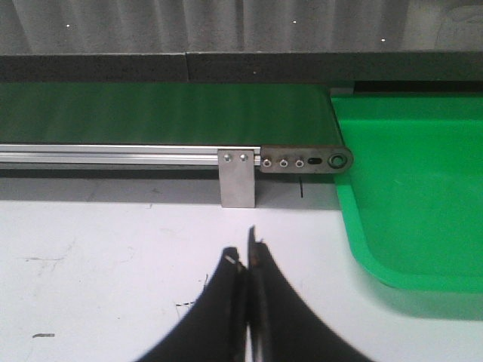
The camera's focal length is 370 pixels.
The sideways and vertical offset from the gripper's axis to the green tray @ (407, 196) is 164 mm to the right and 83 mm down.
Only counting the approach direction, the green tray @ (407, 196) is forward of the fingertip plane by 246 mm.
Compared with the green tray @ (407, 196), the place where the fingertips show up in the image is lower.
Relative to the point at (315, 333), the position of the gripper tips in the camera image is higher.
